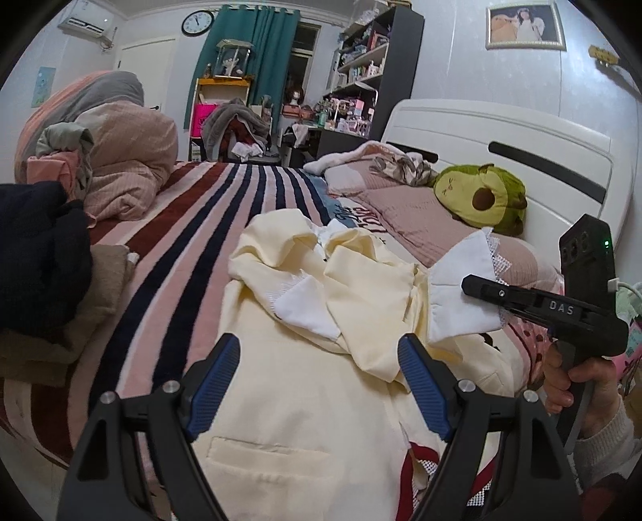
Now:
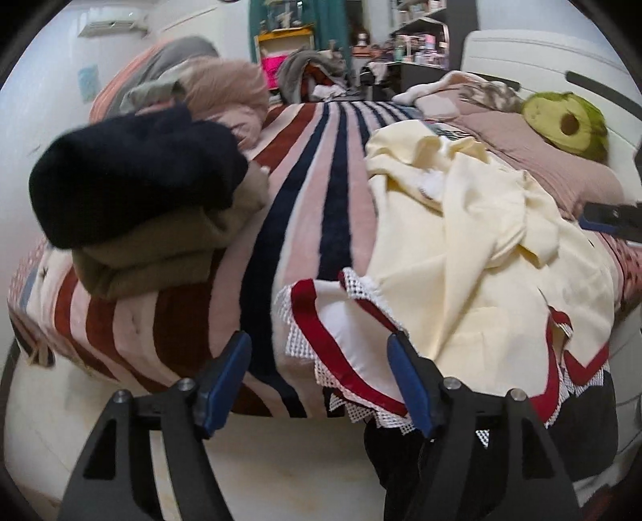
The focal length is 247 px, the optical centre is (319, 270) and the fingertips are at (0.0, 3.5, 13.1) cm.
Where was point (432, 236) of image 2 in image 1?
[272, 365]
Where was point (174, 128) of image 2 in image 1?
[34, 218]
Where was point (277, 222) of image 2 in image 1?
[125, 332]
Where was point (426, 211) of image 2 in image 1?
[276, 330]
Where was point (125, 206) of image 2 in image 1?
out of view
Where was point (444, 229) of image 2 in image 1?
[289, 355]
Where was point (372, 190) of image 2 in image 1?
[222, 301]
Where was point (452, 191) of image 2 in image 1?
[312, 305]
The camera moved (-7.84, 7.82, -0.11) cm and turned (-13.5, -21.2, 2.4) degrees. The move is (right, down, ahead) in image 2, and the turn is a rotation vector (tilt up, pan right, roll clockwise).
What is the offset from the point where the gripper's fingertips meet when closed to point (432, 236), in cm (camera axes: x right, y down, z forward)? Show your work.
In image 1: (272, 365)
Lens distortion: too large to triangulate
Estimated depth ≈ 25.0 cm
Right of the camera ≈ 12.5 cm
Down from the camera ≈ -3.7 cm
From the fingertips = (right, down, depth) − fingertips = (12.5, -3.7, 25.0) − (0.0, 3.5, 13.1) = (12.5, -7.2, 11.9) cm
Between the fingers? no
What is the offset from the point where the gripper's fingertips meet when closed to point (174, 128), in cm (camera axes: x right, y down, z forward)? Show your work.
In image 1: (34, 218)
Lens distortion: too large to triangulate
Estimated depth ≈ 19.0 cm
Right of the camera ≈ -14.9 cm
Down from the camera ≈ -14.7 cm
From the fingertips = (right, down, depth) − fingertips = (-14.9, -14.7, 19.0) − (0.0, 3.5, 13.1) = (-14.9, -18.2, 5.9) cm
Between the fingers? no
